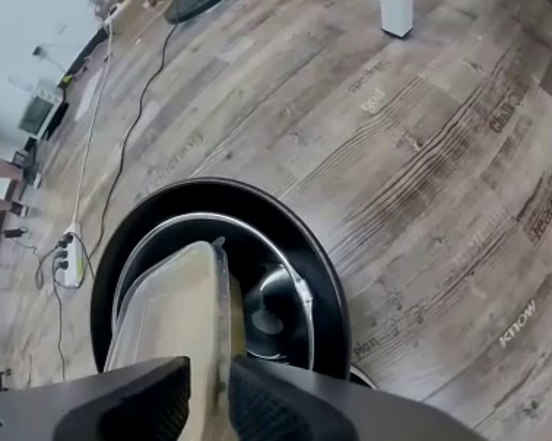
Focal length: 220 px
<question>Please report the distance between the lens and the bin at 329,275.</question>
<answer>Approximately 126 millimetres.</answer>
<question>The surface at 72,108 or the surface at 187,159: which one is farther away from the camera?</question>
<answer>The surface at 72,108.</answer>
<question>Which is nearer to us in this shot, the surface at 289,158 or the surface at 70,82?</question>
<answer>The surface at 289,158.</answer>
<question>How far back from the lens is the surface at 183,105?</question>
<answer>Approximately 590 millimetres.</answer>
